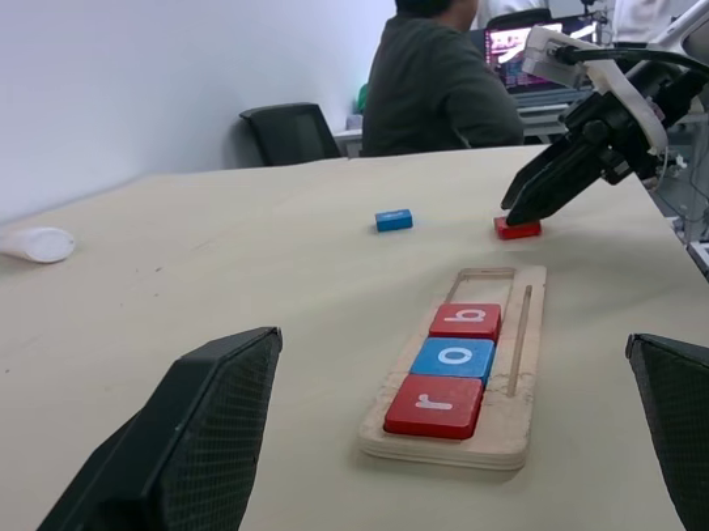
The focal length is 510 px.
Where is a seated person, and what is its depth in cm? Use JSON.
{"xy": [438, 84], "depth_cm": 92.8}
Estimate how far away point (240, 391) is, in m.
0.080
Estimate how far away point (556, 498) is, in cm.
16.3
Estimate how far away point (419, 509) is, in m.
0.168
